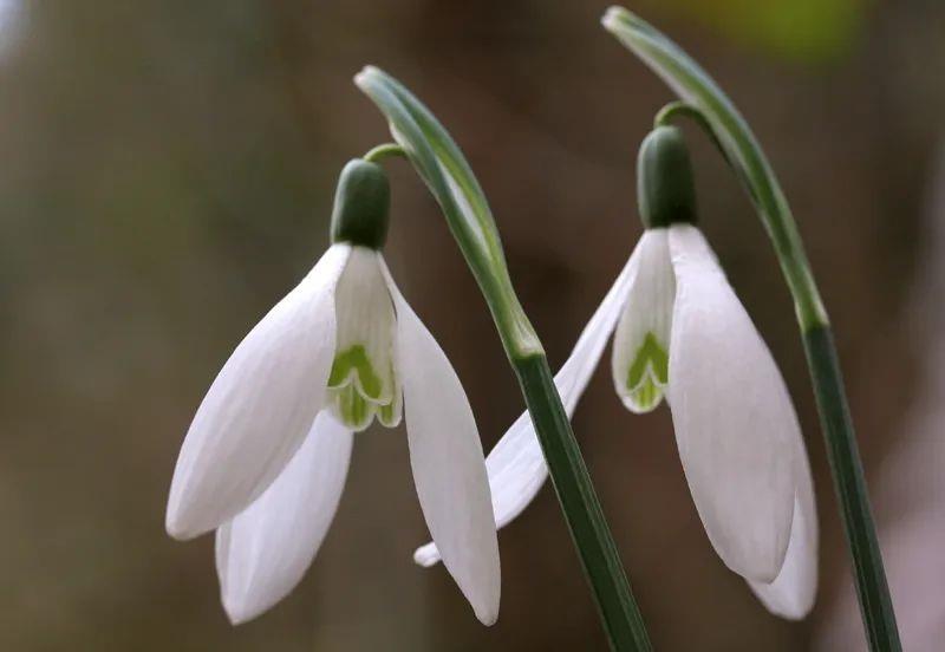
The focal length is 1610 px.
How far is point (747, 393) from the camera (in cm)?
9.1
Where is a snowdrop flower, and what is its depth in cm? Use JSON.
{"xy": [698, 392], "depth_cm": 9.1}
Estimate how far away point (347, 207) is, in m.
0.098
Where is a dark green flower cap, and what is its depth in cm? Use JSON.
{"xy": [665, 180], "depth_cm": 10.0}
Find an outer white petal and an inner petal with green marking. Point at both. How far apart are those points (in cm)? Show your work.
Outer white petal: at (448, 462), depth ≈ 9.3 cm
Inner petal with green marking: at (645, 327), depth ≈ 10.3 cm
Difference across the image ≈ 1.5 cm
Depth difference = 10.3 - 9.3 = 1.0 cm
Total distance = sqrt(difference across the image^2 + depth difference^2) = sqrt(1.5^2 + 1.0^2) = 1.8 cm
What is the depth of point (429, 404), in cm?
9.4
